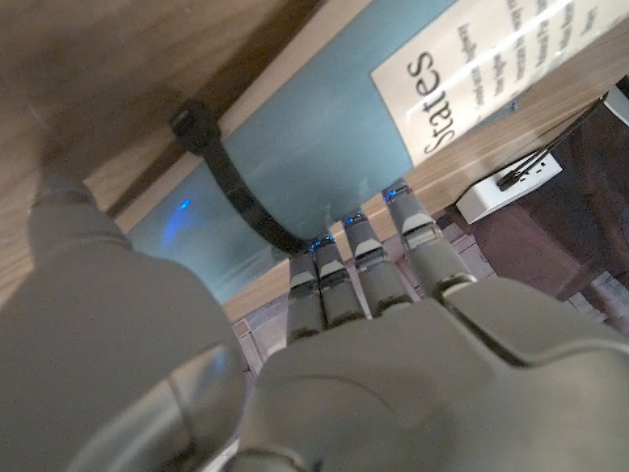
Question: How far is the spot at pixel <127, 55> from me, looking through this camera? Tell me briefly.
Answer: It's 0.089 m away.

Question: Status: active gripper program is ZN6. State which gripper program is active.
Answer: The active gripper program is ZN6.

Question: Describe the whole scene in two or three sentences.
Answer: A grey robotic hand with several jointed fingers reaches toward a blue object that has a pale printed label and a black strap around it. Wood-grain surfaces are visible around the object. In the background, a white power outlet unit with a dark plug sits near a brownish surface.

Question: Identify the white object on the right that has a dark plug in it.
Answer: A power strip

Question: How far from the camera would you say the spot at pixel <214, 249> is? Tell me briefly.
Answer: 0.115 m or so.

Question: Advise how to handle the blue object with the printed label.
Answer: Grip gently, avoiding creasing or denting it

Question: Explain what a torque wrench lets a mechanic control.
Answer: It lets a mechanic control how much turning force is applied when tightening a fastener.

